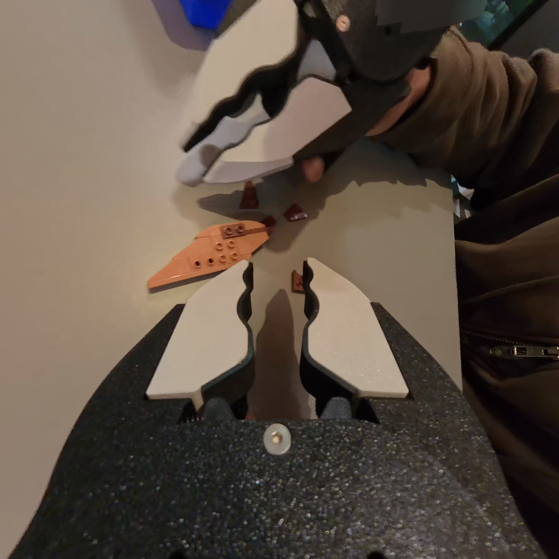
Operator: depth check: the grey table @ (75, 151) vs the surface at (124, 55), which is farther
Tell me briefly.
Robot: The surface at (124, 55) lies farther out.
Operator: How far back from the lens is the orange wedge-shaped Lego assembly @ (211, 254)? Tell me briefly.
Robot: Roughly 14.6 centimetres from the viewpoint.
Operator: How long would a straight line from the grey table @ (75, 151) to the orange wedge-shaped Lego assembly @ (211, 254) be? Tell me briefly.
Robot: About 9.8 centimetres, straight-line.
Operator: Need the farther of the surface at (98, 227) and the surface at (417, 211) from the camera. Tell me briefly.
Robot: The more distant is the surface at (417, 211).
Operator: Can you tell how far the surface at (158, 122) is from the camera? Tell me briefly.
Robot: Roughly 16.5 centimetres from the viewpoint.
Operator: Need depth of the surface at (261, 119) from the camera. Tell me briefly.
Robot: Roughly 20.5 centimetres.
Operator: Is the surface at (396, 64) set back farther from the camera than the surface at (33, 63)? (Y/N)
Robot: N
